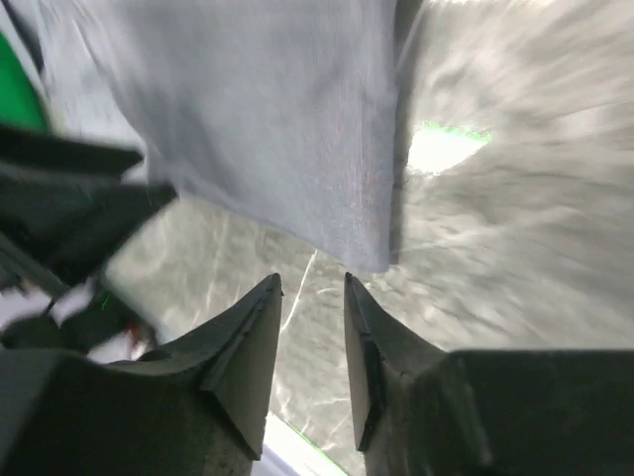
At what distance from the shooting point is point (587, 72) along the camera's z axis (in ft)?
0.387

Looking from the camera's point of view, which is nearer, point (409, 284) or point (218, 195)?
point (409, 284)

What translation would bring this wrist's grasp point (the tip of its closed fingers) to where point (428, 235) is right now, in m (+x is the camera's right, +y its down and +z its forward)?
(0.053, -0.019, 0.029)

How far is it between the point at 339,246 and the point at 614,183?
125 mm

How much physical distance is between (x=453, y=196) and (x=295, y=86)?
0.286 feet

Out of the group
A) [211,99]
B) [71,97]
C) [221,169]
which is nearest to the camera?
[211,99]

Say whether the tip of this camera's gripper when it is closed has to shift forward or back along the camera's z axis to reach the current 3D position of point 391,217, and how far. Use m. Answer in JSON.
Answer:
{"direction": "forward", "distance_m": 0.038}

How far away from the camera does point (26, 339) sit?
0.453 m

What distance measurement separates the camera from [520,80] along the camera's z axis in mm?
130

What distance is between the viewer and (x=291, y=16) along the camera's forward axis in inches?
6.46

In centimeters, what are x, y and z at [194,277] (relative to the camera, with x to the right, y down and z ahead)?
(-12.1, 3.8, 36.1)

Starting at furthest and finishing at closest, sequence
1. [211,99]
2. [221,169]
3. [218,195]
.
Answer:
[218,195], [221,169], [211,99]

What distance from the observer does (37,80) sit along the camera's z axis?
0.416 meters

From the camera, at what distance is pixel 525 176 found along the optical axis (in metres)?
0.141

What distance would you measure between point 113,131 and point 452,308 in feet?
1.078

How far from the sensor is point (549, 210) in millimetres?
141

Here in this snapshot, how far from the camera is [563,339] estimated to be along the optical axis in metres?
0.155

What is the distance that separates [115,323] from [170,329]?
0.410 feet

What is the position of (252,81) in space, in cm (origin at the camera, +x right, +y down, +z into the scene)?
(-3.7, -7.8, 19.6)

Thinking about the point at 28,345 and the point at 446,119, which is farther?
the point at 28,345

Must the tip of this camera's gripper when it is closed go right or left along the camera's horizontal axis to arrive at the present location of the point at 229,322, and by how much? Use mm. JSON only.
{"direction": "left", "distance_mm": 18}

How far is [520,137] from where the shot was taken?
13.7 centimetres

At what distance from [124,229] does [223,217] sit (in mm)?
77

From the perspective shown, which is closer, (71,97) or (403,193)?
(403,193)

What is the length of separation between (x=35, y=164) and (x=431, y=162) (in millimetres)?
240

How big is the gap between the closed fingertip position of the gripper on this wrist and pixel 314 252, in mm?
86

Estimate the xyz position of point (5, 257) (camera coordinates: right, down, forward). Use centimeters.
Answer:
(-14.7, 1.0, 17.8)
